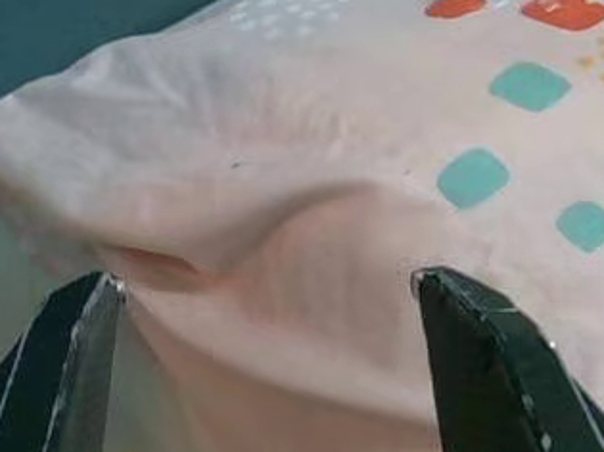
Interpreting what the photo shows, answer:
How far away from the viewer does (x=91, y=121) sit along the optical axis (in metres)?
0.346

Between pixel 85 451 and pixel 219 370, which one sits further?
pixel 219 370

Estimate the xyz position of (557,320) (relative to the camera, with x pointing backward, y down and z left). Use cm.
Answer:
(-24.3, 2.8, -7.5)

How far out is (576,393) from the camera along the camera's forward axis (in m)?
0.084

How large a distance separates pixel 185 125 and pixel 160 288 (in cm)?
7.0

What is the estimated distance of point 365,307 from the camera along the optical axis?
0.873 feet

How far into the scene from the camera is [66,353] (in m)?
0.085

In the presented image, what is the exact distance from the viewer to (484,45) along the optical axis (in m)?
0.315

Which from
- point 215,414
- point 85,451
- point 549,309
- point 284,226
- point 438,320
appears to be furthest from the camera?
point 215,414

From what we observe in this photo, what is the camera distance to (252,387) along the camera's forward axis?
0.295m

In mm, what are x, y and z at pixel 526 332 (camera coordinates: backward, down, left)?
(-92, 12, -25)

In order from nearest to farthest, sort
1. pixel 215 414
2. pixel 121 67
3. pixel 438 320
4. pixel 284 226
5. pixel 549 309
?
pixel 438 320, pixel 549 309, pixel 284 226, pixel 215 414, pixel 121 67

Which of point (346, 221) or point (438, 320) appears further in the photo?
point (346, 221)

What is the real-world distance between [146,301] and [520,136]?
16.4 cm

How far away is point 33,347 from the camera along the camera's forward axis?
3.40 inches

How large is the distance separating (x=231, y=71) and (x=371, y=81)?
0.214 feet

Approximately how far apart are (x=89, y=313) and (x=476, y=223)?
0.598 ft

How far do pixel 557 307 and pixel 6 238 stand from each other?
0.308 metres

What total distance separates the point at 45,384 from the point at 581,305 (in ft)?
0.648

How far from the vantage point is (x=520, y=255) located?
0.251 meters

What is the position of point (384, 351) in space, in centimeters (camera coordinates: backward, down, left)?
(-26.2, 4.0, -2.6)

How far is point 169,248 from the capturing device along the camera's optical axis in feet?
1.018

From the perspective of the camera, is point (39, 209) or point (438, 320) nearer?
point (438, 320)
